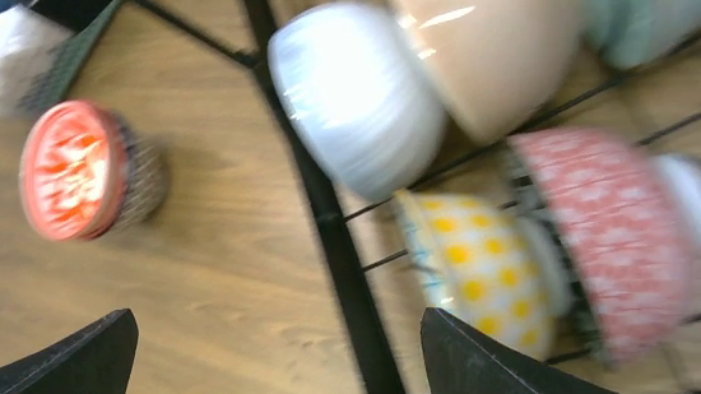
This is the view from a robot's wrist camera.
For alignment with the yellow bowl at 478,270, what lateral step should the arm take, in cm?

Best guess: 8.2 centimeters to the right.

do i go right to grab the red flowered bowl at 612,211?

Yes

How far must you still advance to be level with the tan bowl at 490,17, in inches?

Roughly 5.3 inches ahead of the tips.

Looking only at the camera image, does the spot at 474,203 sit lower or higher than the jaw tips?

The spot at 474,203 is higher in the camera image.

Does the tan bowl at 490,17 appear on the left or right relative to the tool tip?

right

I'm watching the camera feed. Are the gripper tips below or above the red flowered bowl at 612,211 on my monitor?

In the photo, the gripper tips are below the red flowered bowl at 612,211.

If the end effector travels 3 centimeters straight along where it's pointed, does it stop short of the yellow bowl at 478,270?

Yes

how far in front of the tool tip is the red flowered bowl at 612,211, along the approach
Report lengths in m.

0.046 meters more.

